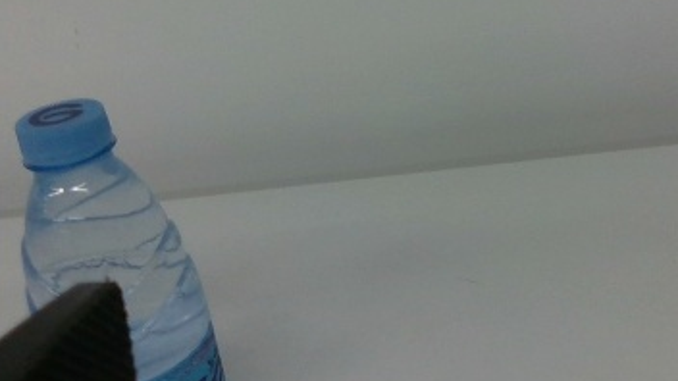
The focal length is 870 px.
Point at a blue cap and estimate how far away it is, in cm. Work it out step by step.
Pixel: (64, 133)
Edge pixels: (21, 144), (108, 122)
Size in pixels = √((108 - 21)² + (144 - 122)²) = 90 px
Physical size ≈ 3.2 cm
Depth = focal length × physical size / size in pixels = 870 × 3.2 / 90 = 30.9 cm
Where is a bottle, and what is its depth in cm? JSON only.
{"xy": [103, 237], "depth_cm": 32.5}
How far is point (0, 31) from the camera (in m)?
0.62
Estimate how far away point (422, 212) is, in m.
0.56
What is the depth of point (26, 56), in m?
0.63
